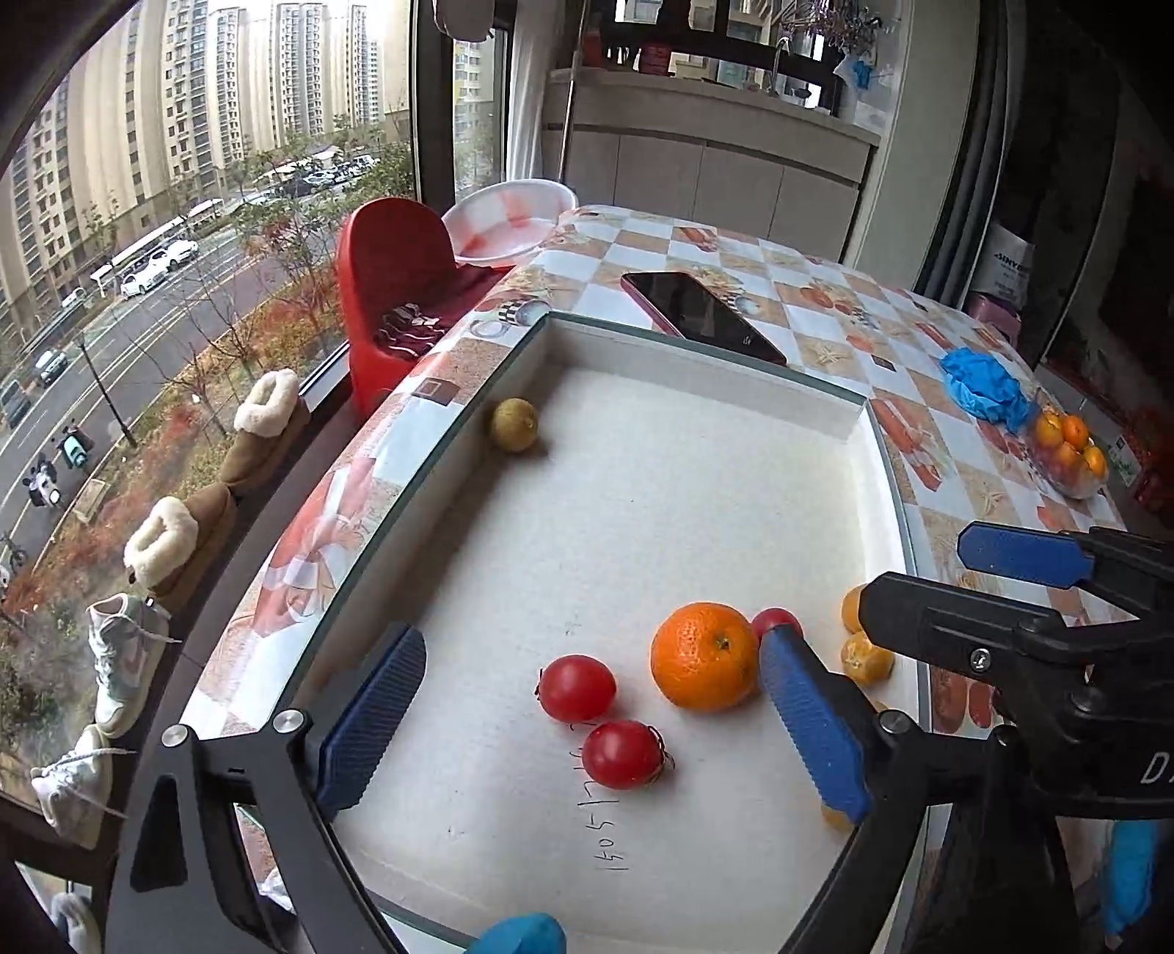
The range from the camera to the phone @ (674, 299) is 35.3 cm.
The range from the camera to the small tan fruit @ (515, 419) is 21.1 cm.
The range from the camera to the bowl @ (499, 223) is 115.7 cm.
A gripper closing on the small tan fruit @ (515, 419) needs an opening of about 2.3 cm.
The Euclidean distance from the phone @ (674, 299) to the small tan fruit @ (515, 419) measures 22.1 cm.
